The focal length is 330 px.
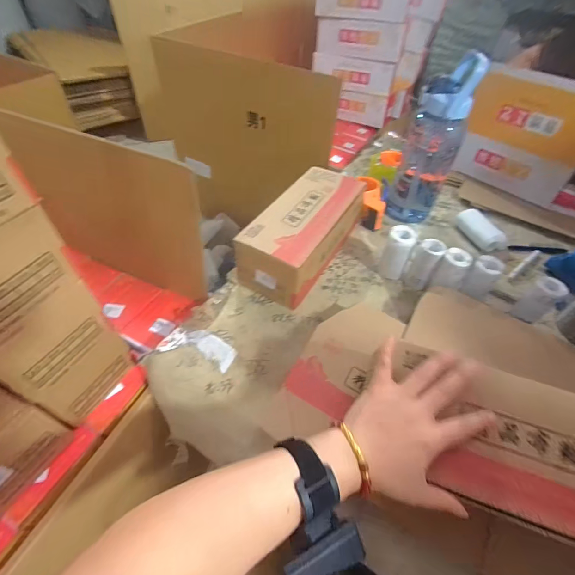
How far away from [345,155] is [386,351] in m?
1.07

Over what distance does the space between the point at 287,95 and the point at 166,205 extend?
2.340 feet

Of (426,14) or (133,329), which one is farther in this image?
(426,14)

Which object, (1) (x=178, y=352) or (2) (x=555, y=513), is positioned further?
(1) (x=178, y=352)

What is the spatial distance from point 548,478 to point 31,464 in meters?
0.60

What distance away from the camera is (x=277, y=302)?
60.8 centimetres

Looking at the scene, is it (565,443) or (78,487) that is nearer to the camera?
(565,443)

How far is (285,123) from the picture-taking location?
1100 millimetres

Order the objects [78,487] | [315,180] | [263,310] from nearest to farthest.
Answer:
[78,487] < [263,310] < [315,180]

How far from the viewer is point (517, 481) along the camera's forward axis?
0.31 meters

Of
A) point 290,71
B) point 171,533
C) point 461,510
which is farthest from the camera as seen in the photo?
point 290,71

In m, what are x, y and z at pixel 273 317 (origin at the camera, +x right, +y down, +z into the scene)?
(-0.025, 0.055, 0.591)

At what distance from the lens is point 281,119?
1.10 metres

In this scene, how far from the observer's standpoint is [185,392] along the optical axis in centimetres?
49.5

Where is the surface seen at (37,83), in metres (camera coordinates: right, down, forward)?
(-1.233, -1.007, 1.612)

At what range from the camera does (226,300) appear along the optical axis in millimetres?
601

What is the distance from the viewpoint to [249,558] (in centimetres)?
22.2

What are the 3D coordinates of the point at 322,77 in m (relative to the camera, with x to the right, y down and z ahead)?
(0.110, -0.652, 1.017)

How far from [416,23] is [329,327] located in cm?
165.7

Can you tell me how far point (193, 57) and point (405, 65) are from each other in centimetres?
104.8

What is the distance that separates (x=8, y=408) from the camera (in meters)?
0.39

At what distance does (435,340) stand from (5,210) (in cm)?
57.6

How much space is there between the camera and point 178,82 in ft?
3.53
